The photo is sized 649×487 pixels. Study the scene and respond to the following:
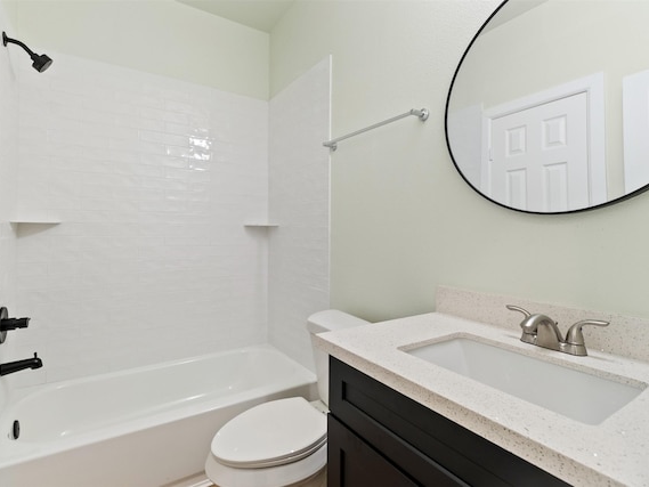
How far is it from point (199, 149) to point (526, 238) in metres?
2.01

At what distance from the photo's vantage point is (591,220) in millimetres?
898

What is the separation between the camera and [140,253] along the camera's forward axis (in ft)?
6.79

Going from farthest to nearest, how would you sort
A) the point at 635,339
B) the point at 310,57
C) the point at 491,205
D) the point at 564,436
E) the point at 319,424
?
the point at 310,57
the point at 319,424
the point at 491,205
the point at 635,339
the point at 564,436

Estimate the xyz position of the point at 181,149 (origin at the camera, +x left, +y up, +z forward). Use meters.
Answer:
(0.95, 0.62, 2.19)

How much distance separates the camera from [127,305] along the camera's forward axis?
2.04m

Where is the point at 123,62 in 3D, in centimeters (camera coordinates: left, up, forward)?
(124, 112, 200)

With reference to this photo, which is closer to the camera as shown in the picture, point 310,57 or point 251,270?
point 310,57

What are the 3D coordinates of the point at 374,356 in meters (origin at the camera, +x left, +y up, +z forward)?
(-0.11, -0.26, 0.78)

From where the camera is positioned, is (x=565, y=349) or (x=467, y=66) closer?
(x=565, y=349)

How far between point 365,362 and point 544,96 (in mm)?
897

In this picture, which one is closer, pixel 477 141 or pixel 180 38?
pixel 477 141

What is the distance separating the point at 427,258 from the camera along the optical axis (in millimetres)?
1330

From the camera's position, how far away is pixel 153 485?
4.67 ft

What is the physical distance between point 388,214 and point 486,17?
77cm

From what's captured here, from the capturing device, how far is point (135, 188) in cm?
204

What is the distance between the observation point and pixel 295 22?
217 cm

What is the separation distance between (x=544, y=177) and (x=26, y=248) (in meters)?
2.39

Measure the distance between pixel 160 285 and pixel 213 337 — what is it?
0.52 metres

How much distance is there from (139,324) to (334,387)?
1.69 m

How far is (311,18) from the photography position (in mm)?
2014

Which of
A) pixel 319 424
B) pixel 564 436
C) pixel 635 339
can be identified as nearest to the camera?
pixel 564 436

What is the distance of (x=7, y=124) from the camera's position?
1.49m
